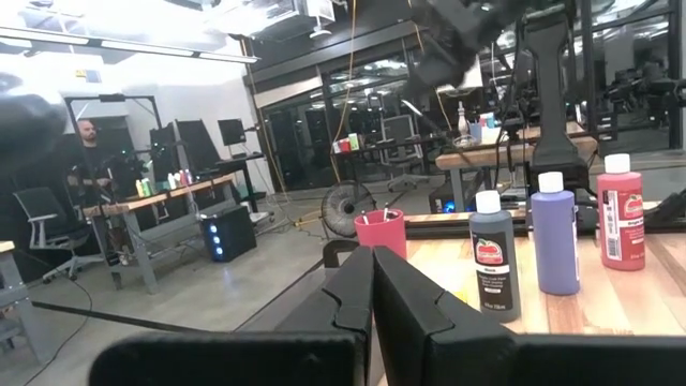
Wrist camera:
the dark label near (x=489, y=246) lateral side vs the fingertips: right
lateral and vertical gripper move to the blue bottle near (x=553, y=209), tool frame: right by 25.4 cm, down by 11.0 cm
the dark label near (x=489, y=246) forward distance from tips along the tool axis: 27.3 cm
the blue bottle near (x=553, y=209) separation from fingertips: 41.6 cm
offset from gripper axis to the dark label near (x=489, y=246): right by 16.1 cm, down by 14.2 cm
